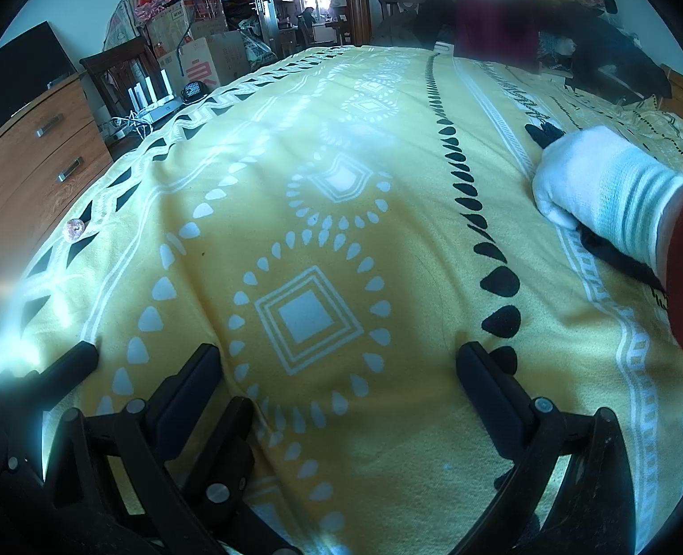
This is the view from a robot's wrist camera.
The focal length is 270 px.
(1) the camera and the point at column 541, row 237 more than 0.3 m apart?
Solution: Nope.
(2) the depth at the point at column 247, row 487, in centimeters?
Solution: 7.0 cm.
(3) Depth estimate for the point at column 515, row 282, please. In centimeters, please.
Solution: 11.3 cm.
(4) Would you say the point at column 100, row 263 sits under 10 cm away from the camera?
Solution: Nope.
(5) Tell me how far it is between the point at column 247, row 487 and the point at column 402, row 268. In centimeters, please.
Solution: 10.8 cm.
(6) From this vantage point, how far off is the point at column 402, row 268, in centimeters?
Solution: 12.1 cm.
